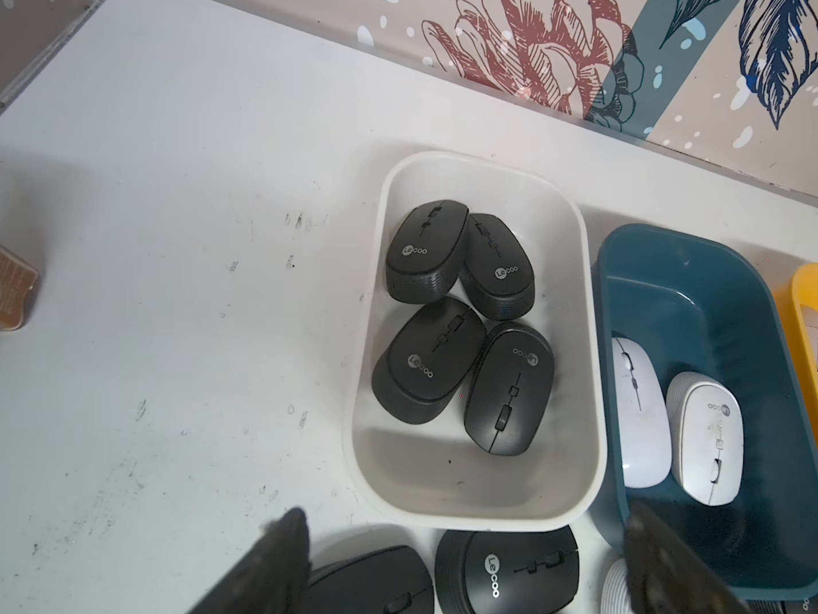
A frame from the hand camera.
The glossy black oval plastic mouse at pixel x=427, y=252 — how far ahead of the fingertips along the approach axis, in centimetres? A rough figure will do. 22
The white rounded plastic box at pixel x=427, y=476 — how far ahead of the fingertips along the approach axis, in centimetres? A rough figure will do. 13
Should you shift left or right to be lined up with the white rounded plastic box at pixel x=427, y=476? left
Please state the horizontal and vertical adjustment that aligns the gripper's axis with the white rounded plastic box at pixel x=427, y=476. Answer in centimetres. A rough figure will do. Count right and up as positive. -3, -13
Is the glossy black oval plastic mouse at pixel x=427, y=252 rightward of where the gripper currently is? No.
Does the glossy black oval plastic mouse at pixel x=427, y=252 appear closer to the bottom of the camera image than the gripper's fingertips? No.
